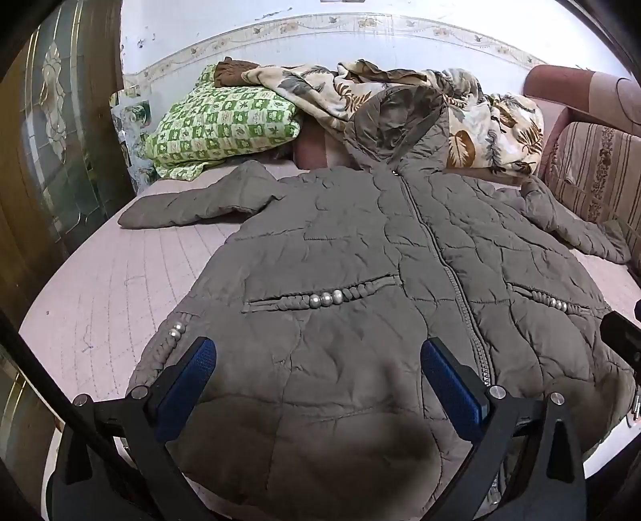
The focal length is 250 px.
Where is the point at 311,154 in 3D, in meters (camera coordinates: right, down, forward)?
(-0.020, -0.322, 0.654)

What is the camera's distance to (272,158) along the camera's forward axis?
0.692m

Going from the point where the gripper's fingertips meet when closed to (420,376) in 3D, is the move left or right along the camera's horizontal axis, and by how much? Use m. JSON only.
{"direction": "right", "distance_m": 0.065}

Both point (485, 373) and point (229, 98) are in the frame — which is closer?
point (485, 373)

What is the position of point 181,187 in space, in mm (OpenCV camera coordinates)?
(-380, -220, 583)

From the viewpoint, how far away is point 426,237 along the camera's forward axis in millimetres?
283

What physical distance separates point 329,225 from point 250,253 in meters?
0.104

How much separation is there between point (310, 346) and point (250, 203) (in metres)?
0.266

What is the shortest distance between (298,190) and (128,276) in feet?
1.022

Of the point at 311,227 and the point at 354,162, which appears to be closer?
the point at 311,227

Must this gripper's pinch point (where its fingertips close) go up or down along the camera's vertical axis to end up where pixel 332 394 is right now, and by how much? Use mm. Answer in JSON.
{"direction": "down", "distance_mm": 41}

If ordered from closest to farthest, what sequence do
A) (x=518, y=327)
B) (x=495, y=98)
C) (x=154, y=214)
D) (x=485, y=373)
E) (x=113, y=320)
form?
(x=485, y=373)
(x=518, y=327)
(x=113, y=320)
(x=154, y=214)
(x=495, y=98)

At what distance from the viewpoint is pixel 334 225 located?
300 mm

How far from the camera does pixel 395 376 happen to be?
0.459 ft

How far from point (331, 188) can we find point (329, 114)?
0.292 meters

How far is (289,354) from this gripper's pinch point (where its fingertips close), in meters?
0.045

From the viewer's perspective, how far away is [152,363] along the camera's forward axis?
0.150 metres

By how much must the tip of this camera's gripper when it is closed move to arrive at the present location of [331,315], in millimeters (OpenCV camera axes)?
(10, 2, 60)

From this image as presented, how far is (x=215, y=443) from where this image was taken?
107 millimetres

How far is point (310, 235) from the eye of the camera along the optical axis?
283 mm

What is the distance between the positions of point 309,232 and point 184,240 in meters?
0.222

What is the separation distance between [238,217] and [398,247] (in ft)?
0.914

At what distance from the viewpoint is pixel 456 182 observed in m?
0.450

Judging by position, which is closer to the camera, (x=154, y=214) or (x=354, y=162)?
(x=154, y=214)

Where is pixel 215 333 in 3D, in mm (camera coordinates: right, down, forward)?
(-81, 51, 176)

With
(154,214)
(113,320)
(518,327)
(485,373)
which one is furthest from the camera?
(154,214)

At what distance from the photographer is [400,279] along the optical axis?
0.697 ft
